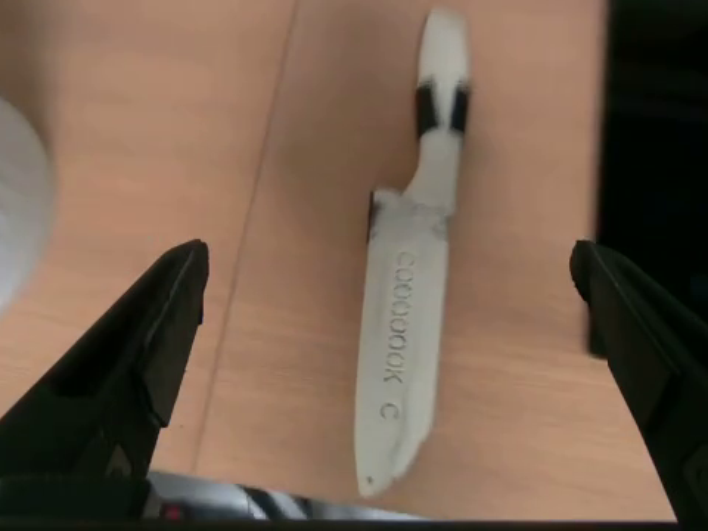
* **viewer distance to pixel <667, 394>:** 9.1 cm
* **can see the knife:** yes
